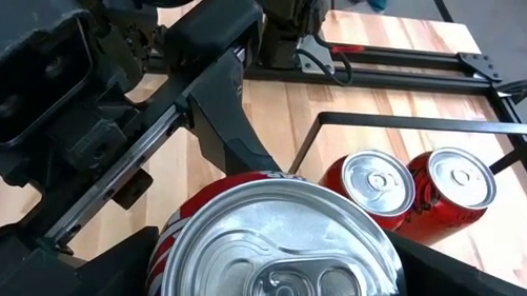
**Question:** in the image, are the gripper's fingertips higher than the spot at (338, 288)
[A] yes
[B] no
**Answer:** [A] yes

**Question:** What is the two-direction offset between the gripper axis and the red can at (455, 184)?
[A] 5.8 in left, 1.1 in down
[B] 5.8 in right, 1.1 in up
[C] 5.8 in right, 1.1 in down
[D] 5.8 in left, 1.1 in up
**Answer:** [C] 5.8 in right, 1.1 in down

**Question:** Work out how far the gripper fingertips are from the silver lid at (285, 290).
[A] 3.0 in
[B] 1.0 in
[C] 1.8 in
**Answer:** [B] 1.0 in

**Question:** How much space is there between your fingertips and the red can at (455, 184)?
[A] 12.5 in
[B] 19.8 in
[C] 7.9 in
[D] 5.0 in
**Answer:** [C] 7.9 in

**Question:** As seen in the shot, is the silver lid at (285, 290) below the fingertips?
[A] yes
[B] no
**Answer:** [A] yes

